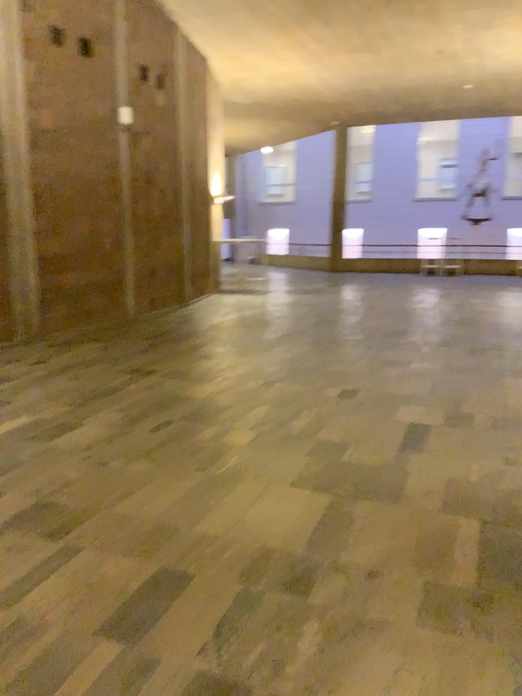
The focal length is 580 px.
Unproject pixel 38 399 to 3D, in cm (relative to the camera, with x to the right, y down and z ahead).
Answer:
(-175, 47, 457)

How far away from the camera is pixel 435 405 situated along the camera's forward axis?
4523 millimetres

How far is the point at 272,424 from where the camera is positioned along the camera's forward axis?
409cm

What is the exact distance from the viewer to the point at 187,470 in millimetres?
3291

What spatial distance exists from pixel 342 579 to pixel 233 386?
9.12 ft

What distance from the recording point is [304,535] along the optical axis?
2.61 meters

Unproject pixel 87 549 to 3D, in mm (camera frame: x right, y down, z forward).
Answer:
(-740, 894, 2477)

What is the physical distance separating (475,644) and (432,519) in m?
0.84

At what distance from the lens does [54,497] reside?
9.66 ft

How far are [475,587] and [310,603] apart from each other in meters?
0.65

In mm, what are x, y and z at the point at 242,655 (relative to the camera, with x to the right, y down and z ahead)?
(-58, 1021, 1876)

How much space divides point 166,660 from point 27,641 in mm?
487

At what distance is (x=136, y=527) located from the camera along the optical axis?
2.65 m

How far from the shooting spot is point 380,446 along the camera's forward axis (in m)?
3.70

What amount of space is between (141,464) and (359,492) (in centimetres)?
125

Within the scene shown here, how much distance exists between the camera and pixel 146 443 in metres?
3.69

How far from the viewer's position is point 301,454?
355 cm

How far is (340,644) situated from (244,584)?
1.53 ft
